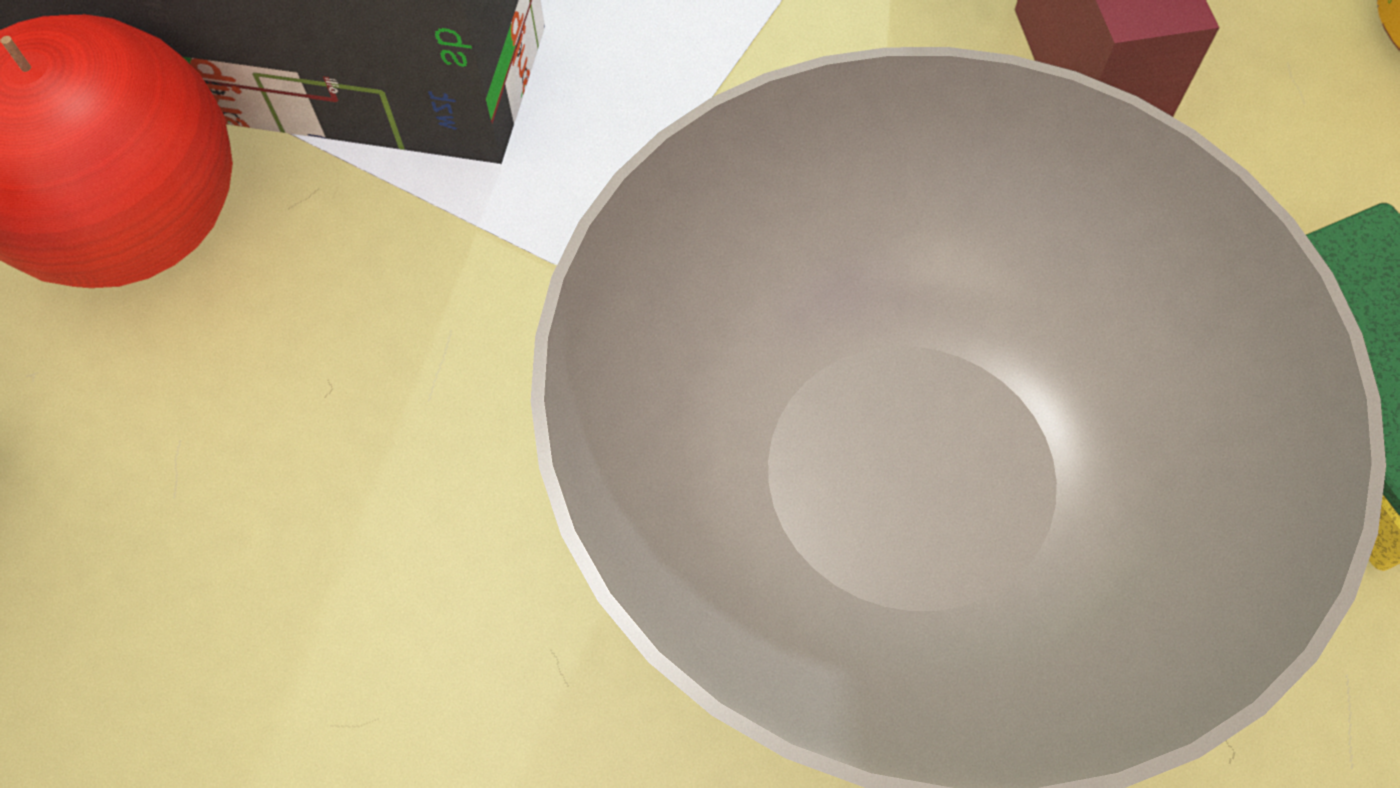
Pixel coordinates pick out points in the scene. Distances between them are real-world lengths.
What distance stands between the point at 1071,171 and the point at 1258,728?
151 mm

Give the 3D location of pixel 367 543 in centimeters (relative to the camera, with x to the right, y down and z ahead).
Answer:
(-8.9, 4.0, 32.7)

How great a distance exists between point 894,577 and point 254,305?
0.201m

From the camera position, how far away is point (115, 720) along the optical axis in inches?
12.05

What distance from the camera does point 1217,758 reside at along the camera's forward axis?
0.300 meters

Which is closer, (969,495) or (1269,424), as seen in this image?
(1269,424)

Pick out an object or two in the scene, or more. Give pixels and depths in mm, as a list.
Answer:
- bowl (957, 423): 337 mm

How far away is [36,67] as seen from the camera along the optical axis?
31.2 centimetres

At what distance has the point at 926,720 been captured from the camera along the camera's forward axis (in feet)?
0.928

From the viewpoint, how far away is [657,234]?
1.047ft

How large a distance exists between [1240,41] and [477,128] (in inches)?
9.91

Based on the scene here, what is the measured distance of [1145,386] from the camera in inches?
12.90

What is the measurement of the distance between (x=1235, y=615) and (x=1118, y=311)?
0.092 m

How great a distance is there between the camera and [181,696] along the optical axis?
30.9cm

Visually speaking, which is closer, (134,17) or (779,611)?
(779,611)

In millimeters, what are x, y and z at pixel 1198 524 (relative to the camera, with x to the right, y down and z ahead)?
(124, 33, 304)

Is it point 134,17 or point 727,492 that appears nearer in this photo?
point 727,492

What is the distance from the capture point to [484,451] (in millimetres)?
339
